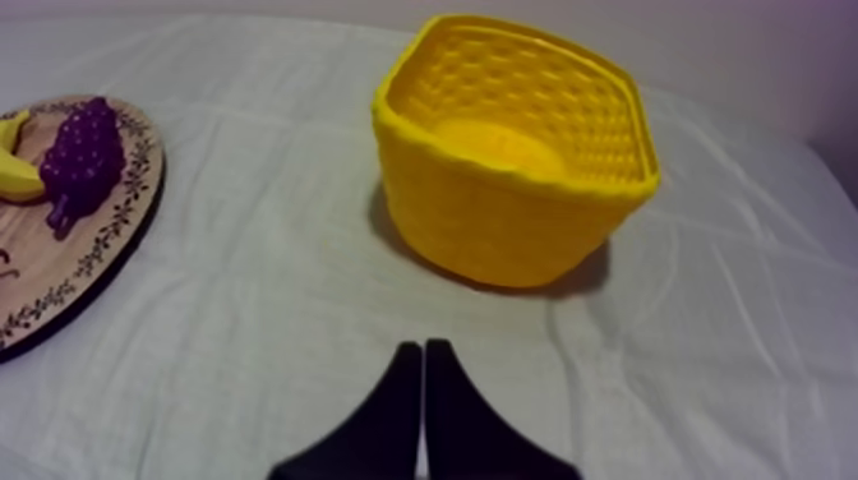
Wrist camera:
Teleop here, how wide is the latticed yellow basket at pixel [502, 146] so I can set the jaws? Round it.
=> That'd be about 16 cm.
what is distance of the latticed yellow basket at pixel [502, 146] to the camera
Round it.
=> 45 cm or so.
